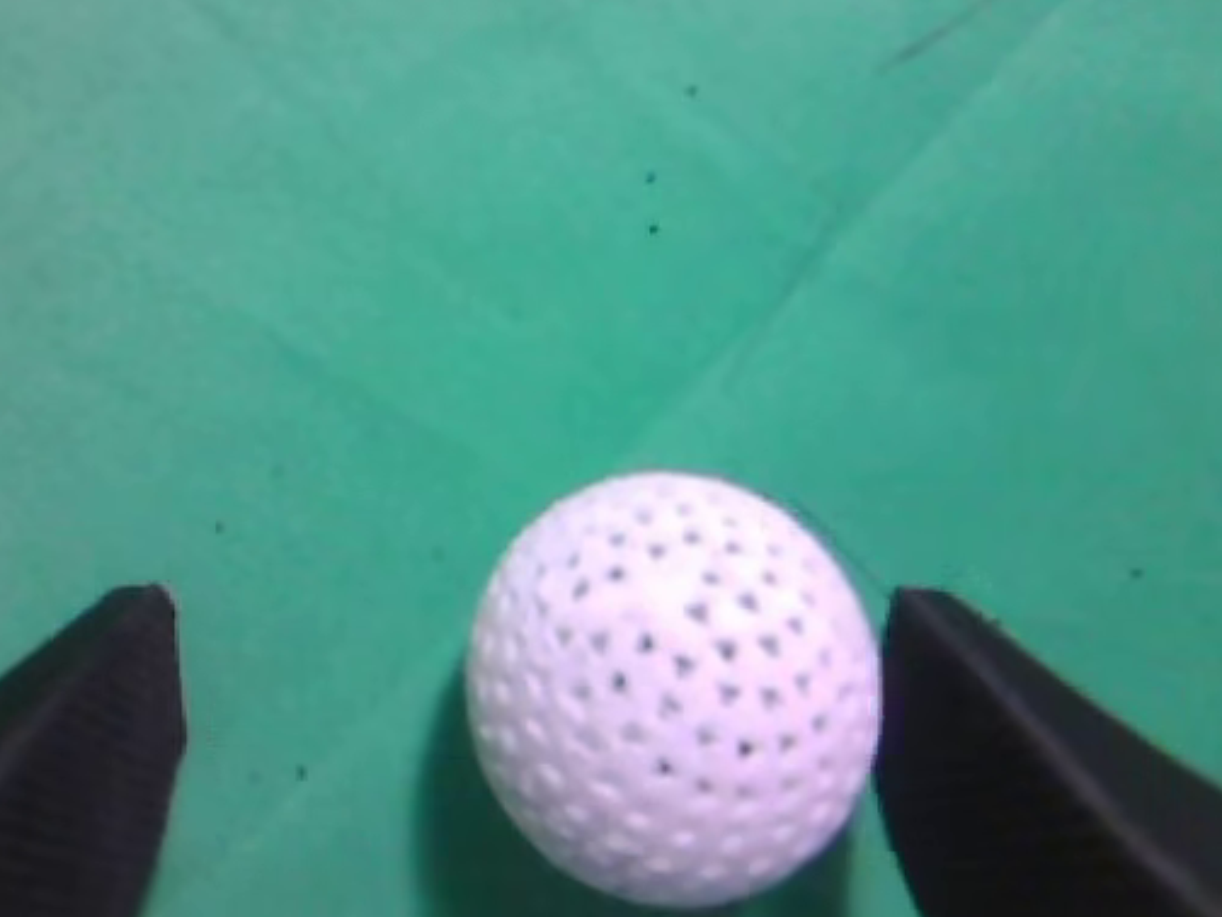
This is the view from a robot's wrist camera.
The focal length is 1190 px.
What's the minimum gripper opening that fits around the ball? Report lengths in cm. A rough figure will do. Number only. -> 4
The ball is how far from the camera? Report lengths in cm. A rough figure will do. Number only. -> 10
